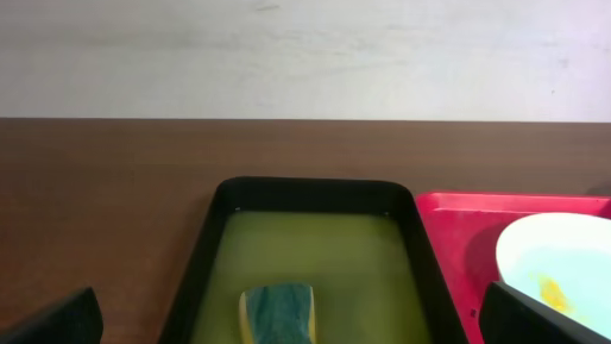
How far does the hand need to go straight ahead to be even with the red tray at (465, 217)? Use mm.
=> 269 millimetres
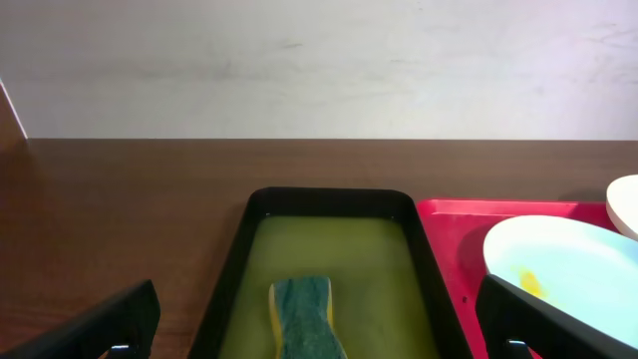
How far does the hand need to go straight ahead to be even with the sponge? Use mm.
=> 131 millimetres
